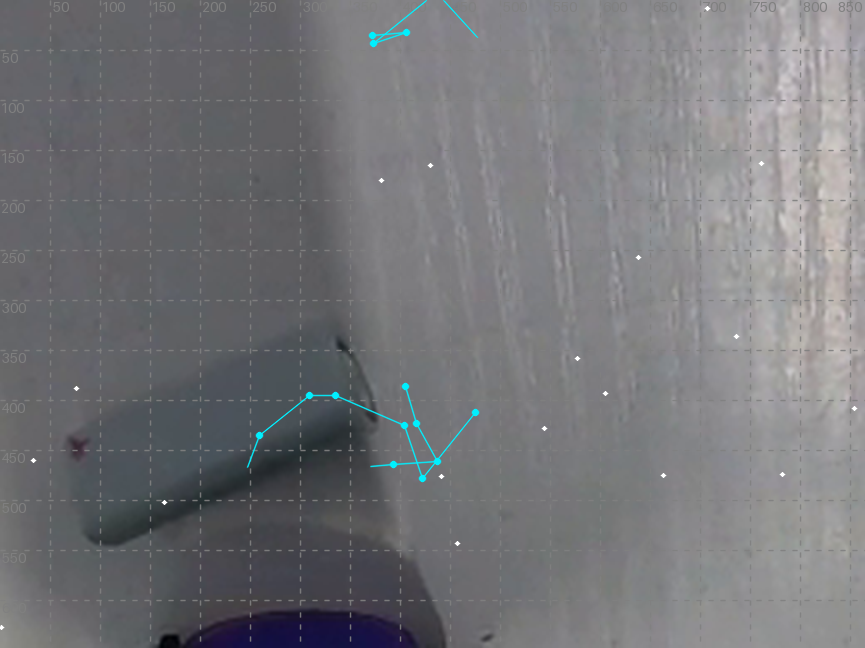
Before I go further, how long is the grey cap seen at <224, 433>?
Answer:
0.032 meters
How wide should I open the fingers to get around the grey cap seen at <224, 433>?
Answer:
0.012 meters
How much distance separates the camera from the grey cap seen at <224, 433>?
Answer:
0.129 meters
